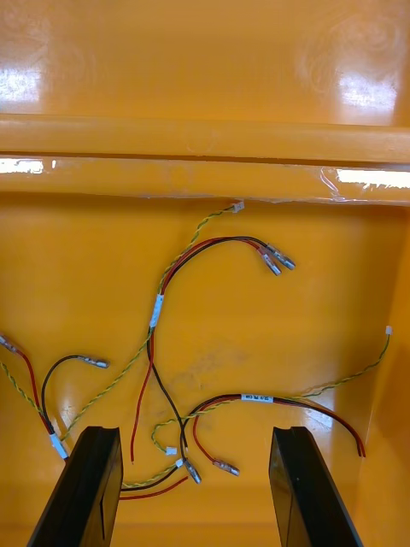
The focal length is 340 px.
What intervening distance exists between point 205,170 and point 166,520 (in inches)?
11.24

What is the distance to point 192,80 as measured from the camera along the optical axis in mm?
196

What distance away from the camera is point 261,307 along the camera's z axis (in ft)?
0.769

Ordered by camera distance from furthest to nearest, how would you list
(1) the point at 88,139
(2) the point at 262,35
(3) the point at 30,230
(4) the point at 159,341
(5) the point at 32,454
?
1. (5) the point at 32,454
2. (4) the point at 159,341
3. (3) the point at 30,230
4. (2) the point at 262,35
5. (1) the point at 88,139

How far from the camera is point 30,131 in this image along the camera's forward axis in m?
0.143

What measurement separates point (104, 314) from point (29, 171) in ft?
0.370

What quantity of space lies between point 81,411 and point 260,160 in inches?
8.50

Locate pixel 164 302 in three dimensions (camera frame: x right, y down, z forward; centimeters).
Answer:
(-2.3, 2.0, 23.1)

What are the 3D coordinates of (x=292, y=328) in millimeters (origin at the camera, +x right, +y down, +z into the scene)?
(67, 39, 239)

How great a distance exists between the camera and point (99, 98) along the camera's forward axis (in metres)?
0.197

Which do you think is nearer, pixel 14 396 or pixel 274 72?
pixel 274 72

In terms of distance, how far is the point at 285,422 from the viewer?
0.259 meters

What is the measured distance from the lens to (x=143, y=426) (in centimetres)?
25.5

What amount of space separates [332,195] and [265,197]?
3.1cm

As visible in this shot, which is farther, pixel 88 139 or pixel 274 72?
pixel 274 72

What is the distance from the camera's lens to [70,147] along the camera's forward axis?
0.144 meters

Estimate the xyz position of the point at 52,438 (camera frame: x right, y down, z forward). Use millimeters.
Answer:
(-106, 121, 244)

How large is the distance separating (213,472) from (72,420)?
0.391 ft

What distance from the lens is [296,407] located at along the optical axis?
256mm

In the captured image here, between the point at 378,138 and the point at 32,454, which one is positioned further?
the point at 32,454

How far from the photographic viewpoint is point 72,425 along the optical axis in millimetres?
252

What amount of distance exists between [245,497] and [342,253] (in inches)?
8.35

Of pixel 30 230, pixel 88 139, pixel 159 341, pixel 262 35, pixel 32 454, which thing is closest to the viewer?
pixel 88 139
